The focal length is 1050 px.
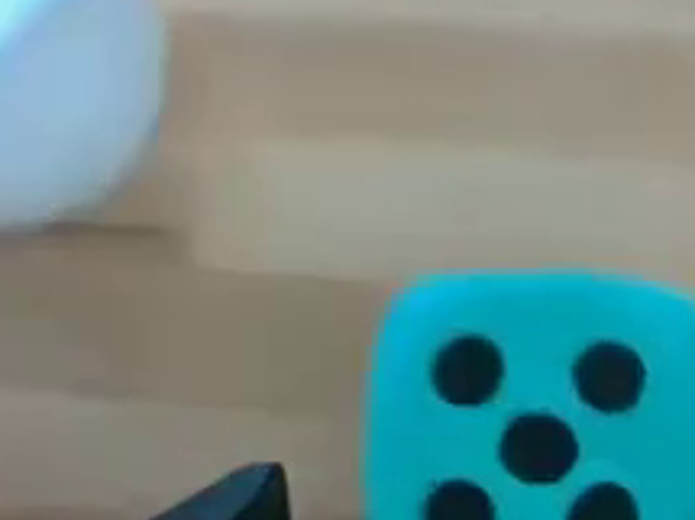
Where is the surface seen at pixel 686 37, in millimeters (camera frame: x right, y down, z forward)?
(108, -71, 326)

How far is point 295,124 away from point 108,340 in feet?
0.30

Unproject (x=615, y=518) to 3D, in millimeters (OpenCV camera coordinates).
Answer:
(60, 57, 225)

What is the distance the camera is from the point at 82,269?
0.36 meters

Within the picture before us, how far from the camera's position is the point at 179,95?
1.199 feet

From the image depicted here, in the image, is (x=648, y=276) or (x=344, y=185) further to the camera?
(x=344, y=185)

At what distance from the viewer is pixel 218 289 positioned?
0.35 m

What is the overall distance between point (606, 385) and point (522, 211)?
0.10 metres

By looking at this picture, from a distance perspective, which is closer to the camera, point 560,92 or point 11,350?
point 560,92

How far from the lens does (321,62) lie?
0.35 meters

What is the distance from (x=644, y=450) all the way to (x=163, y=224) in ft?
0.62

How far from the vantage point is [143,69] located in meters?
0.34

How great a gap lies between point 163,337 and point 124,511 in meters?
0.06

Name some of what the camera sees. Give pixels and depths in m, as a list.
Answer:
- teal die [538,450]: 0.233 m

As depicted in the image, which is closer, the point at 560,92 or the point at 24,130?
the point at 24,130

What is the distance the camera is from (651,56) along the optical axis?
1.074ft

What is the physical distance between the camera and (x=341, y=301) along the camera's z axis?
33.6cm

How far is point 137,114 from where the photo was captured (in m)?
0.35
